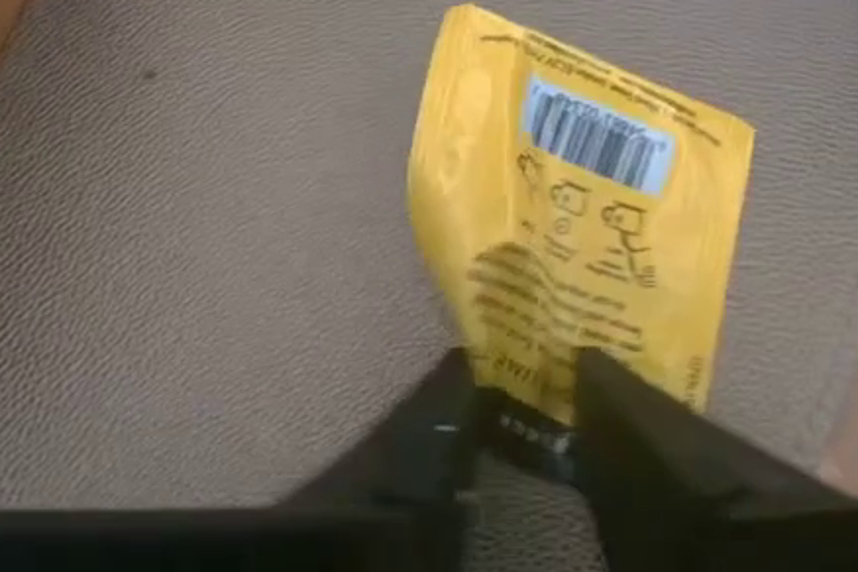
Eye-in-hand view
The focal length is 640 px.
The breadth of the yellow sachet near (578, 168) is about 4.6 centimeters.
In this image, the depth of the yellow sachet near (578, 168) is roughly 8.8 centimeters.
